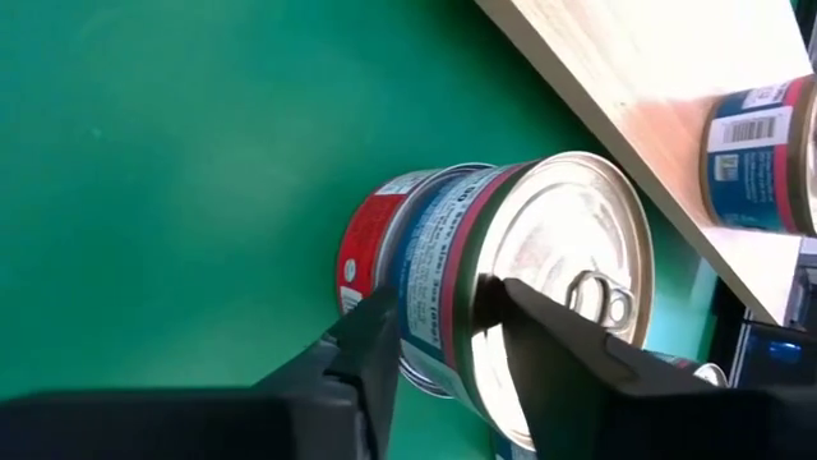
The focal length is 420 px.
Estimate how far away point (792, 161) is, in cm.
19.9
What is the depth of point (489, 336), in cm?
10.6
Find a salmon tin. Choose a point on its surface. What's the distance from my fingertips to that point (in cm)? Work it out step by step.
Where the fingertips would meet: pixel (447, 299), depth ~ 10.9 cm
Salmon tin: pixel (758, 189), depth ~ 21.1 cm
Forward = object depth - fingertip depth = 21.1 - 10.9 = 10.2 cm
Right of the fingertips ~ 17.1 cm
Down from the fingertips ~ -3.9 cm
Straight-line distance = sqrt(forward**2 + right**2 + down**2) = sqrt(10.2**2 + 17.1**2 + (-3.9)**2) = 20.3 cm
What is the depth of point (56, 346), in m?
0.115
